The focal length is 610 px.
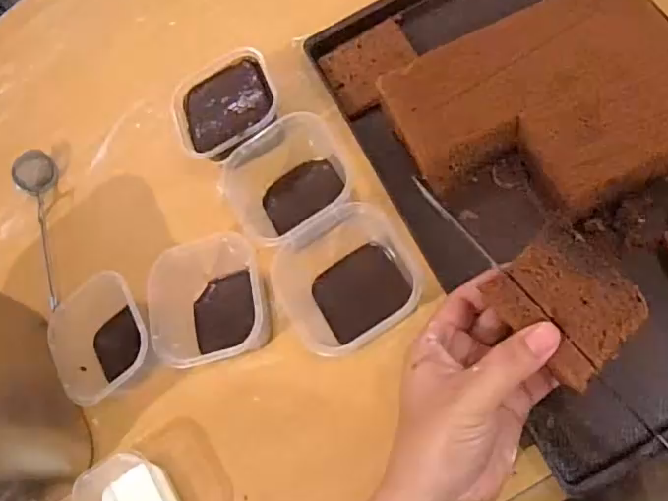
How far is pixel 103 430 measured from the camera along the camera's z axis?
0.418 m

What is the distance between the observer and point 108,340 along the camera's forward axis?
433 mm

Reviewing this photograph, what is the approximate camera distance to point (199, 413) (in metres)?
0.397

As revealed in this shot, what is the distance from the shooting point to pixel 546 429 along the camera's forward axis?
316 mm

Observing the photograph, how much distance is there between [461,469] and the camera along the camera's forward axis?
25.9cm

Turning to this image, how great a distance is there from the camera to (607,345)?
0.243 metres

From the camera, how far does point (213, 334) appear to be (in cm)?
41.3

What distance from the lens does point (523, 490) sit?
316mm
